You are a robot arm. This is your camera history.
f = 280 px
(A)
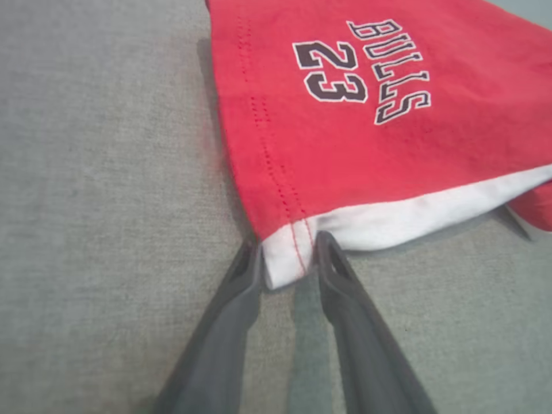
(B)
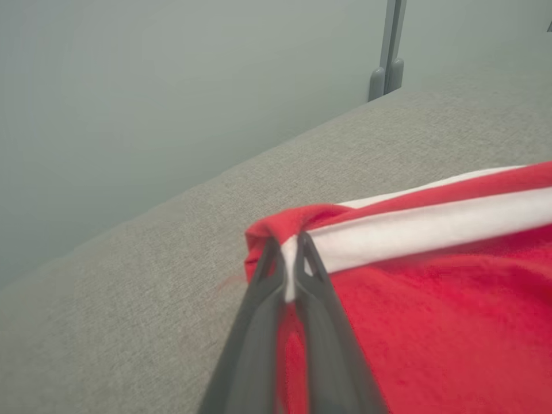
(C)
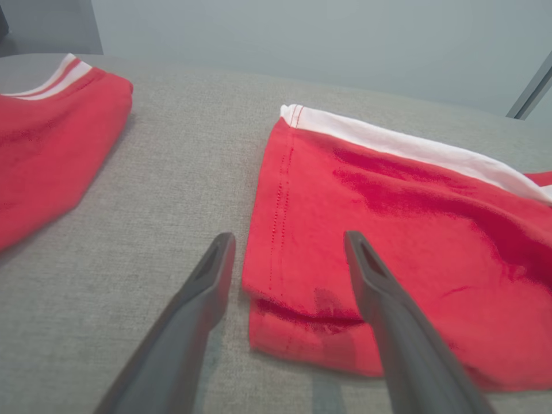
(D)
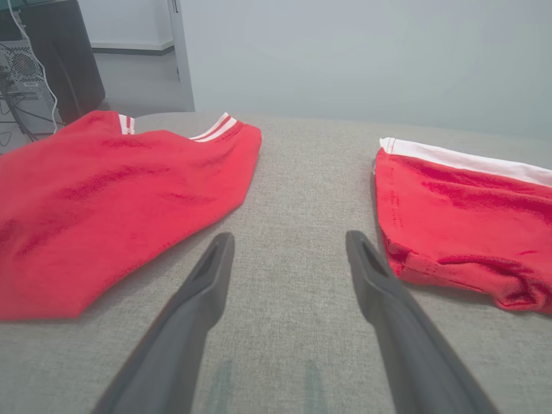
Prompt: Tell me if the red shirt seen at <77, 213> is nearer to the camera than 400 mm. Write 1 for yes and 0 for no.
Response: 1

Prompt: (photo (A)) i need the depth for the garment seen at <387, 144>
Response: 121 mm

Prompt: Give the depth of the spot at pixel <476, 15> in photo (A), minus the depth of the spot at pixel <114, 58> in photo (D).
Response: -2261 mm

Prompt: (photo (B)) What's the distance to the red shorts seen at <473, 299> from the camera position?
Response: 147 mm

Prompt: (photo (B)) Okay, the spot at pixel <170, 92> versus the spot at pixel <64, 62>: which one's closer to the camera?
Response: the spot at pixel <64, 62>

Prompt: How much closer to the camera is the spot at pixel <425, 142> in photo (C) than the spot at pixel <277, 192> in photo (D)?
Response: 73 mm

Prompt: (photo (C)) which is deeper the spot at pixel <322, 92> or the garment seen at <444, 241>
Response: the spot at pixel <322, 92>

